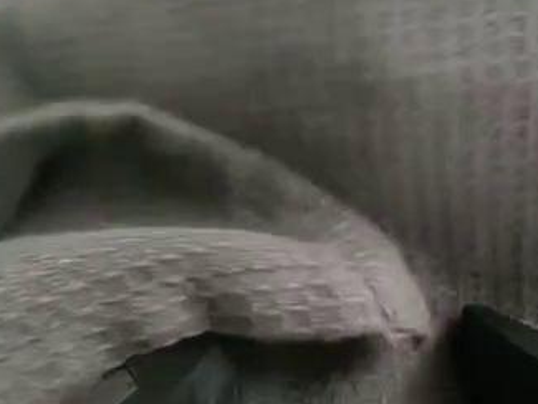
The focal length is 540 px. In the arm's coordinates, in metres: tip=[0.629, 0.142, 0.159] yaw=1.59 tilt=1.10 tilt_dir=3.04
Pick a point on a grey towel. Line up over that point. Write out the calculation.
Grey towel: at (267, 303)
Where the gripper would land: (358, 321)
Error right in the picture ~ -0.021 m
Error up in the picture ~ -0.012 m (measured in the arm's xy plane; from this camera angle, the point appears above the landing spot)
Picture right, in the arm's axes = (cos(yaw), sin(yaw)) = (cos(1.59), sin(1.59)) = (-0.019, 1.000)
Picture up, in the arm's axes = (-sin(yaw), cos(yaw)) = (-1.000, -0.019)
Move = error right * picture right + error up * picture up = -0.021 * (-0.019, 1.000) + (-0.012) * (-1.000, -0.019) = (0.012, -0.021) m
New position = tip + move = (0.629, 0.142) + (0.012, -0.021) = (0.641, 0.121) m
Length of the move = sqrt(0.012**2 + (-0.021)**2) = 0.024 m
Lined up before moving (within 0.02 m)? 0.024 >= 0.02, so no
